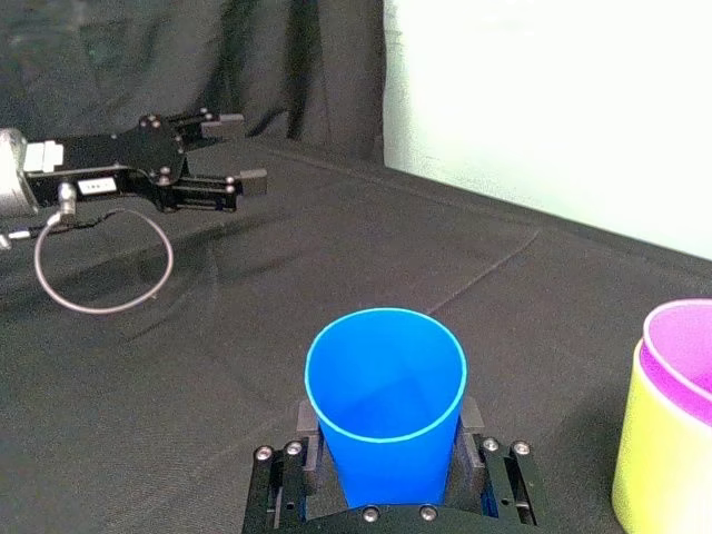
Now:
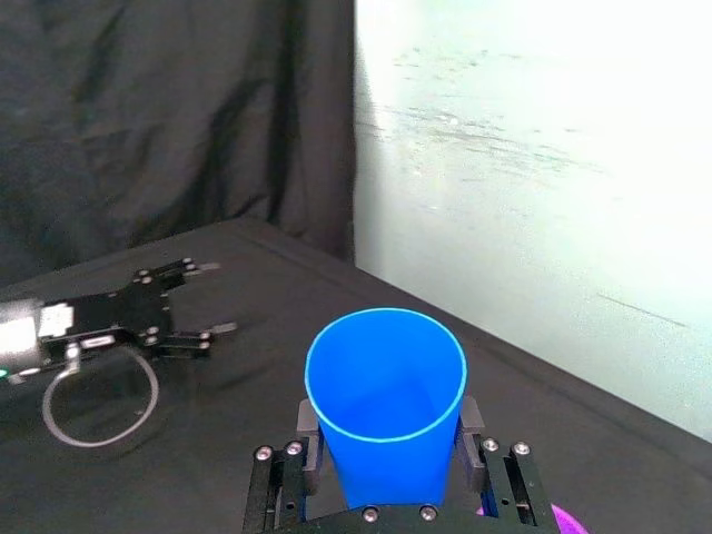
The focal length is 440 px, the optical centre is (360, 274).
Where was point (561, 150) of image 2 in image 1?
[630, 23]
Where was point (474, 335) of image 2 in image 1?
[538, 220]
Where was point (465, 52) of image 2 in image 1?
out of view
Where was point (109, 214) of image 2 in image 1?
[113, 120]
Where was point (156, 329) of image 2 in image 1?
[169, 170]
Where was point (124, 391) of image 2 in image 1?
[133, 278]
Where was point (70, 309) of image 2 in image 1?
[61, 147]
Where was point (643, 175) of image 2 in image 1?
out of view
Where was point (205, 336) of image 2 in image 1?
[230, 180]
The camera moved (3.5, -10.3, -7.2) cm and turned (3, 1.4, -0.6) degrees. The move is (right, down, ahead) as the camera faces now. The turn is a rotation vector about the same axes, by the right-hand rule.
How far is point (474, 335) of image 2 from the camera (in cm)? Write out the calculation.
Match in image 1: (538, 220)
Lens distortion: small
With the camera's turn undone = (538, 220) rotated by (-3, -1.4, 0.6) degrees = (525, 245)
Parallax in y = 245 - 335 = -90 px
Pixels from centre = 245 - 274 = -29 px
Depth = (focal length * move down - pixels from centre * move ahead) / parallax = (440 * (-10.3) - (-29) * (-7.2)) / (-90) = (-4532 - 208.8) / (-90) = -4740.8 / (-90) = 52.7 cm
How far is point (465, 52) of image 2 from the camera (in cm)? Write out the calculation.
Match in image 1: out of view, so can't triangulate
Depth: about 71.4 cm
